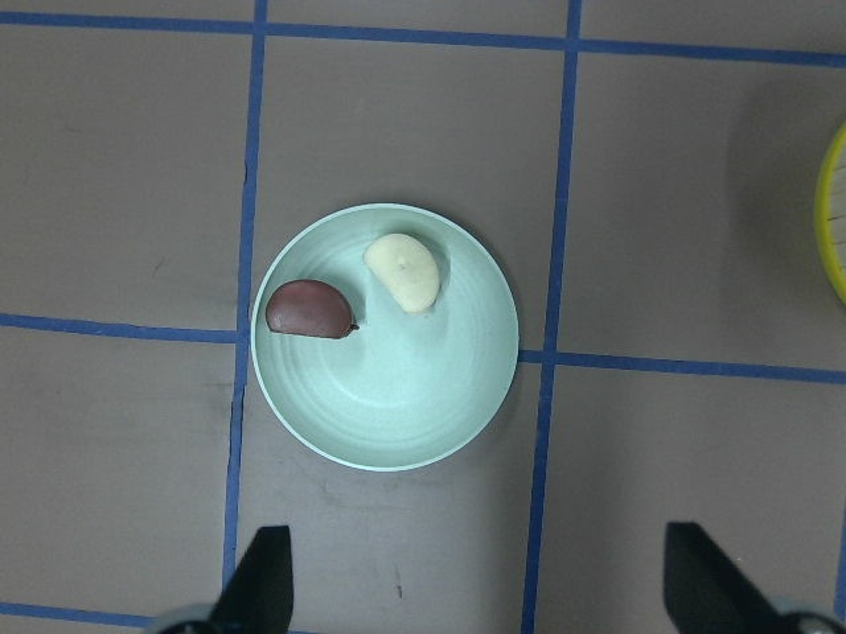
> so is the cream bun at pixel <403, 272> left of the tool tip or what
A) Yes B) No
A
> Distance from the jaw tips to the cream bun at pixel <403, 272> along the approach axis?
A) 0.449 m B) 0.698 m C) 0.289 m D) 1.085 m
C
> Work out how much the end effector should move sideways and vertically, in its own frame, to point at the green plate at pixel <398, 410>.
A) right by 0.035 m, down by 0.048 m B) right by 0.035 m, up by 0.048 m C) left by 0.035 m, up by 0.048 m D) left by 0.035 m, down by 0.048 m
D
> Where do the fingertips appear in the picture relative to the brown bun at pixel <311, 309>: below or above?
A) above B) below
B
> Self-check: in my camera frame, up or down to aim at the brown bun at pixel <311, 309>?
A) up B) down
A
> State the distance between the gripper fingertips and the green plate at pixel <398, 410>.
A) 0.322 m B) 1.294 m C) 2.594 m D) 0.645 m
A
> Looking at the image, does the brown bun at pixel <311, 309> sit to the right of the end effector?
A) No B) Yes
A
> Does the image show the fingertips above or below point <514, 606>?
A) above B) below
A
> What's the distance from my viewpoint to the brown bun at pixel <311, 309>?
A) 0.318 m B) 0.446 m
B
